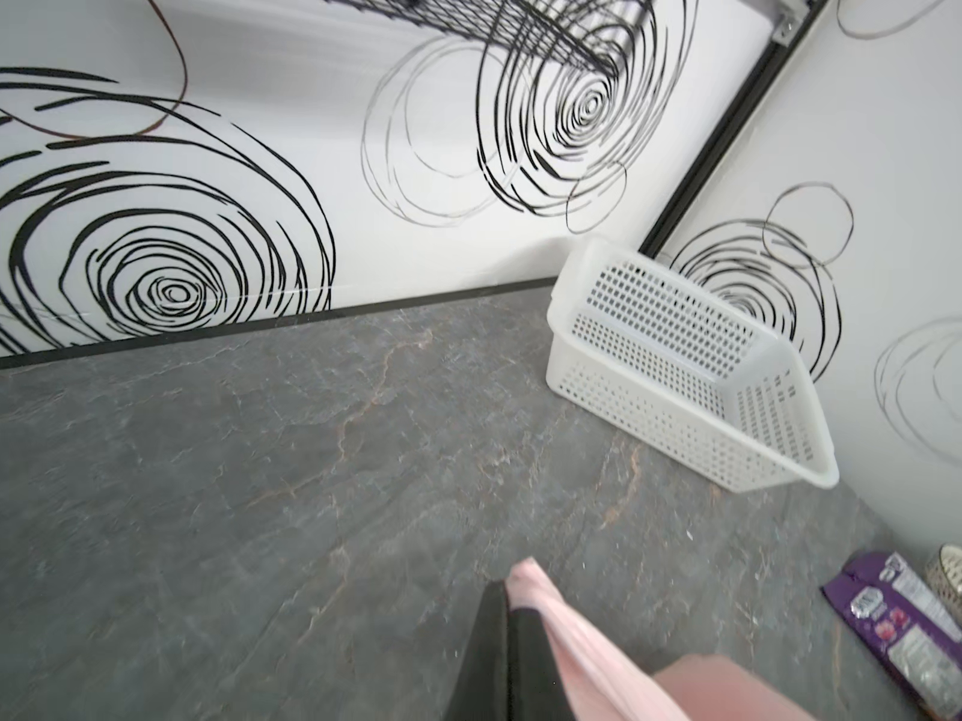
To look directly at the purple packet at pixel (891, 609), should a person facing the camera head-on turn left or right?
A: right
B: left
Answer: B
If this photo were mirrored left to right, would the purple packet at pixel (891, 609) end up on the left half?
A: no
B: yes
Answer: B
